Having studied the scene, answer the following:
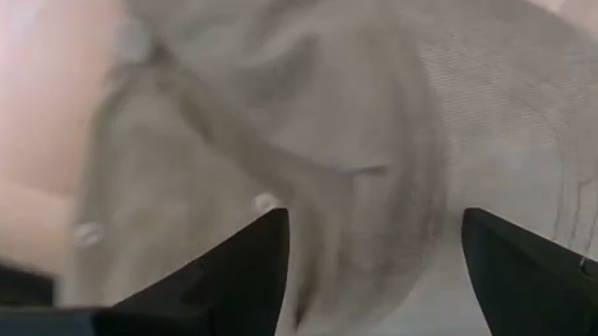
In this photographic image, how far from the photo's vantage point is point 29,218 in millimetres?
200

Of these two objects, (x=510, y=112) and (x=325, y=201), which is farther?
(x=325, y=201)

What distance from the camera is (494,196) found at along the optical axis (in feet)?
0.416

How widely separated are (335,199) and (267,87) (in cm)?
4.4

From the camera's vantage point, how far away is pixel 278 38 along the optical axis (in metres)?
0.134

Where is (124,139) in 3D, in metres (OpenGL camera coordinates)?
(-0.066, 0.011, -0.163)

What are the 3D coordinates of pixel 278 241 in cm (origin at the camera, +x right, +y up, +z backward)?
(-0.4, -1.6, -9.1)

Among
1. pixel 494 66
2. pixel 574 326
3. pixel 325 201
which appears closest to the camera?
pixel 574 326

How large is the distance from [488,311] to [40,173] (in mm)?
187

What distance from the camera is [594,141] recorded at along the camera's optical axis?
0.390ft

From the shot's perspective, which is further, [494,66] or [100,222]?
[100,222]

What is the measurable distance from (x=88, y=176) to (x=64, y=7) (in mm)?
64

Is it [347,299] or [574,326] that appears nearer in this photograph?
[574,326]

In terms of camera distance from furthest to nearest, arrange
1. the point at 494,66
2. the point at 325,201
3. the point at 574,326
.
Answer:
the point at 325,201 > the point at 494,66 > the point at 574,326

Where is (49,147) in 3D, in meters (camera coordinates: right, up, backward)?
(-0.105, 0.009, -0.184)

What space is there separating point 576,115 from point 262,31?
10.2cm

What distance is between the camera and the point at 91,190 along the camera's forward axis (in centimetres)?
17.2

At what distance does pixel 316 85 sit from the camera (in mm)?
133

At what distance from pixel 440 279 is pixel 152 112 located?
0.121m

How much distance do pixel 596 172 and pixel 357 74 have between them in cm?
8.2

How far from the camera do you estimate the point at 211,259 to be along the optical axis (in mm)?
77

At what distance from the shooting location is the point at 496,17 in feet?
0.386

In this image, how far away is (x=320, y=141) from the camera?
137 mm
